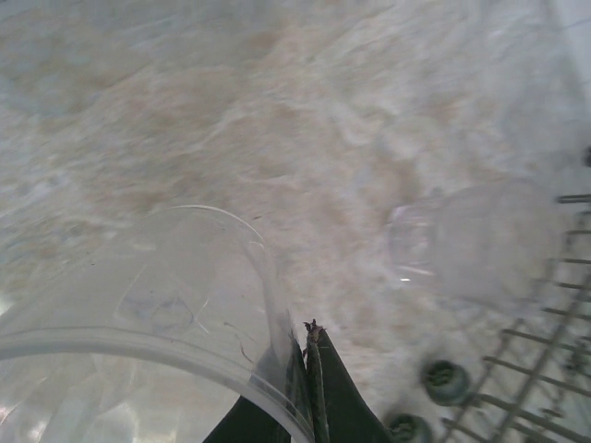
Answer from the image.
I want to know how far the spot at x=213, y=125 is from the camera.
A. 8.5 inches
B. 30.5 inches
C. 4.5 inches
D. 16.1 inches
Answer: A.
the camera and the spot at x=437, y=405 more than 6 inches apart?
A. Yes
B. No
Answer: A.
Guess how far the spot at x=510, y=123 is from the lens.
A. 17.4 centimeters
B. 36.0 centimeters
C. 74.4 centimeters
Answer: B.
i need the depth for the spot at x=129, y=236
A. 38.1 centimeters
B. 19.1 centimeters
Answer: B.
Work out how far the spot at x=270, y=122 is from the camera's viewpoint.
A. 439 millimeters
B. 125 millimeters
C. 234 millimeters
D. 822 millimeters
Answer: C.
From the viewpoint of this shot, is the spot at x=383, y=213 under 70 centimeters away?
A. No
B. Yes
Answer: B.
